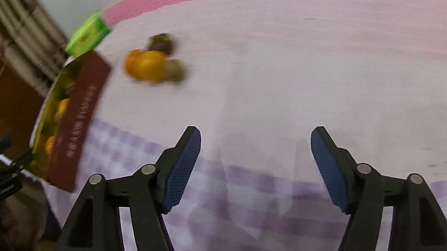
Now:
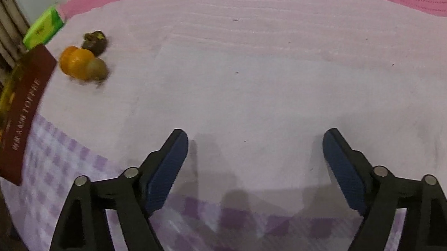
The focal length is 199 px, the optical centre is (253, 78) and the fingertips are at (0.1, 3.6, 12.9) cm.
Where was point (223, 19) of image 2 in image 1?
[297, 17]
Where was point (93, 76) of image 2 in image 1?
[169, 77]
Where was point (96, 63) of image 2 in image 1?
[174, 64]
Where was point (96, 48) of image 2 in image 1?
[166, 50]
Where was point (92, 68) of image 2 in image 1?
[169, 69]
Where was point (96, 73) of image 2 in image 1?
[173, 73]
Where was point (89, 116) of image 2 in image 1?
[170, 117]
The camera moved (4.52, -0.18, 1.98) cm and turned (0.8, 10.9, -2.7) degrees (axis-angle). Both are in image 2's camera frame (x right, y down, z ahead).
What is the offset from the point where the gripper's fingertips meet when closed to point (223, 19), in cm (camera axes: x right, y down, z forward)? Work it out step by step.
Same point in image 1: (297, 17)
Lens distortion: too large to triangulate
Depth ~ 20.4 cm
Right of the camera ~ -3.2 cm
Down from the camera ~ -6.4 cm
Offset = (right, down, depth) - fingertips = (-3.2, -6.4, 20.4) - (0.1, 3.6, 12.9) = (-3.3, -10.0, 7.5) cm
Is that point where the fingertips would close? no
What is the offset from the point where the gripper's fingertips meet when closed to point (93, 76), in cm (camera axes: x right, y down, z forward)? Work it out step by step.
Same point in image 1: (169, 77)
Lens distortion: too large to triangulate
Depth ~ 16.0 cm
Right of the camera ~ -17.0 cm
Down from the camera ~ -0.3 cm
Offset = (right, down, depth) - fingertips = (-17.0, -0.3, 16.0) - (0.1, 3.6, 12.9) = (-17.1, -3.9, 3.1) cm
Is that point where the fingertips would close? no
